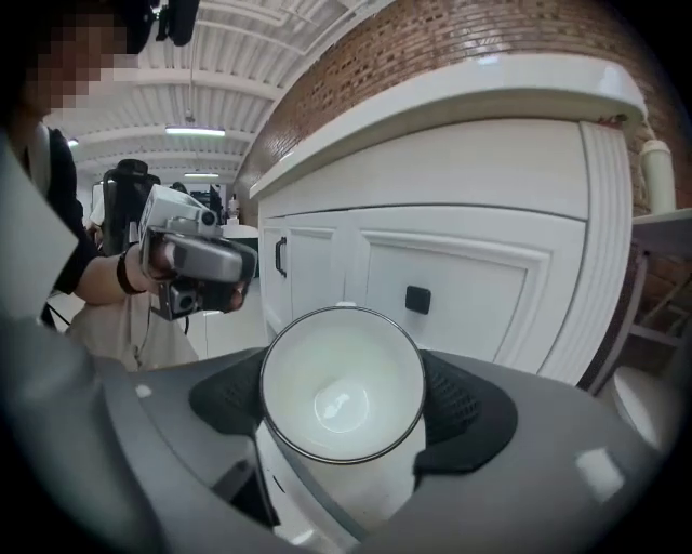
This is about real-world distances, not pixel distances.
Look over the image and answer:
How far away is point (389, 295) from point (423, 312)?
0.163ft

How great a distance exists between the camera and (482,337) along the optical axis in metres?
0.13

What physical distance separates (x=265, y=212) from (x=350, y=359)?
69.3 centimetres

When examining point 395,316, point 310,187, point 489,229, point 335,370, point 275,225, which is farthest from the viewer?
point 275,225

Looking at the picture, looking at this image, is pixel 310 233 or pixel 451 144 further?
pixel 310 233

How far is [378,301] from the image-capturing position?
22.7 cm

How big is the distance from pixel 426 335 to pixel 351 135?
0.885ft

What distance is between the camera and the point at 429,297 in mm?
169

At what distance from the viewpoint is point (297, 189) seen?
14.88 inches

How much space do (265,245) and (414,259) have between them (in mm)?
633

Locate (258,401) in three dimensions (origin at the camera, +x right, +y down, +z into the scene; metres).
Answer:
(-0.044, 0.064, 0.064)

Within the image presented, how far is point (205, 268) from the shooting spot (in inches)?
4.51

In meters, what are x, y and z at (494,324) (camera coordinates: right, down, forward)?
(0.136, 0.046, 0.117)

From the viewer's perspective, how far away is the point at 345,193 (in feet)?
0.82

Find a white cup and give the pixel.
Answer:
(342, 395)

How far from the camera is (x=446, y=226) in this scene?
0.14 metres

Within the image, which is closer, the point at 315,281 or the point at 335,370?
the point at 335,370

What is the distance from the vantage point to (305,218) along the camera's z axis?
360mm
